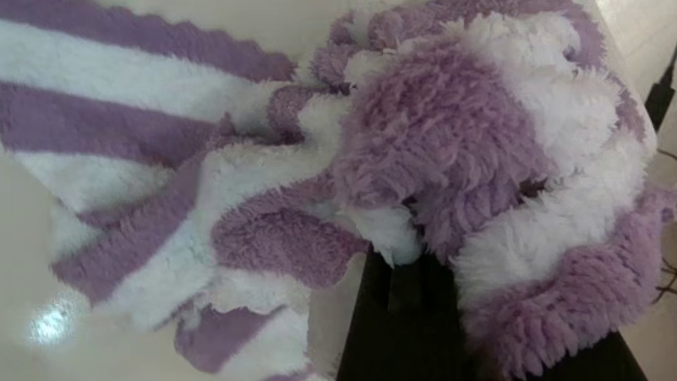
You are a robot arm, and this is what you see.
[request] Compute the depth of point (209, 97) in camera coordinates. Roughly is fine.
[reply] roughly 25 centimetres
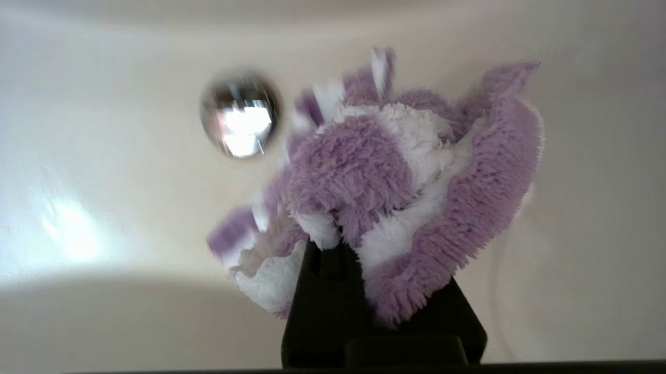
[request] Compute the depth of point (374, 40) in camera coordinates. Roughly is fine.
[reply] roughly 22 centimetres
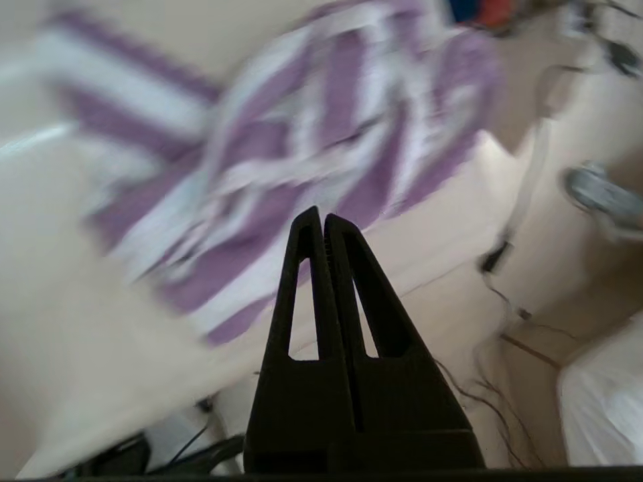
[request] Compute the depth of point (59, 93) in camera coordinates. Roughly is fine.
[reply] roughly 25 centimetres
